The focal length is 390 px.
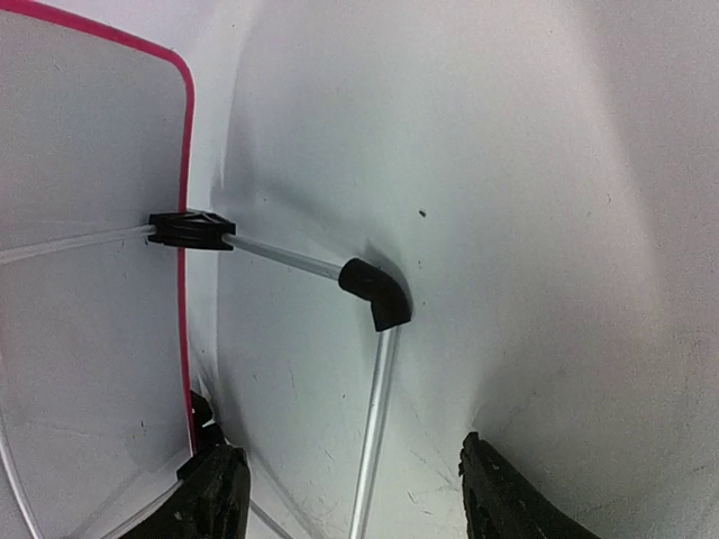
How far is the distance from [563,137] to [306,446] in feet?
0.51

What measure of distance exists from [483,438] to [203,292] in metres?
0.22

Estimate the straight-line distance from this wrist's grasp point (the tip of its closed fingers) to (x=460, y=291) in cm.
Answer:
5.3

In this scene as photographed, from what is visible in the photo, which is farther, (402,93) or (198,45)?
(198,45)

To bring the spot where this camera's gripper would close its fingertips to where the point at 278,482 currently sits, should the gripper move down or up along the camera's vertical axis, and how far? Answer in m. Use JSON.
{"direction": "down", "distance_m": 0.066}

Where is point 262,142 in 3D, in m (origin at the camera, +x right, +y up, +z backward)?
(-0.044, 0.064, -0.180)

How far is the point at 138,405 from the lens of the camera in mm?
168

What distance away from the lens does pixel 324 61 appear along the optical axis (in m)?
0.14

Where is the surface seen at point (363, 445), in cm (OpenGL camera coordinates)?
(0.4, -6.4, -13.2)

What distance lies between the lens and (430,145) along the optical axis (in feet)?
0.34

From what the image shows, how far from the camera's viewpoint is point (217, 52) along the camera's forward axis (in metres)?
0.24

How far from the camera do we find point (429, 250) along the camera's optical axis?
105 millimetres

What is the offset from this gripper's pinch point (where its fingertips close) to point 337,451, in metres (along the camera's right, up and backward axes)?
(-0.008, -0.022, -0.051)

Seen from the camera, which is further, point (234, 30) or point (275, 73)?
point (234, 30)

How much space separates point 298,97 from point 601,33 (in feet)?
0.40

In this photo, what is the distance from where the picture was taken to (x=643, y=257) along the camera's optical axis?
6.2 centimetres

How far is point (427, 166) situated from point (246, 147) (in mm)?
124

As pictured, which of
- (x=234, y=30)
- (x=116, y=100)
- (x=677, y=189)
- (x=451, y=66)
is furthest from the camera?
(x=234, y=30)

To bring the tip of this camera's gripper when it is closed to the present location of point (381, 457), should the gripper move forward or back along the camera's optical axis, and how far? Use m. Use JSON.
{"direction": "forward", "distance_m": 0.031}

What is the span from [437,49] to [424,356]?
8.9cm

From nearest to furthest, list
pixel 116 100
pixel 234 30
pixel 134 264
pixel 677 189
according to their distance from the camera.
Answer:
pixel 677 189 → pixel 116 100 → pixel 134 264 → pixel 234 30

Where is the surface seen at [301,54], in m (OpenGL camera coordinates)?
(-0.022, 0.095, -0.150)

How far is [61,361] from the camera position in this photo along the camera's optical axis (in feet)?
0.42

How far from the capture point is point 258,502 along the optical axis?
0.22 metres

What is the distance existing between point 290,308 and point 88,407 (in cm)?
10.7

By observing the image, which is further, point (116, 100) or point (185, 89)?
point (185, 89)

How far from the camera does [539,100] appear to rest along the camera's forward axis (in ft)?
0.25
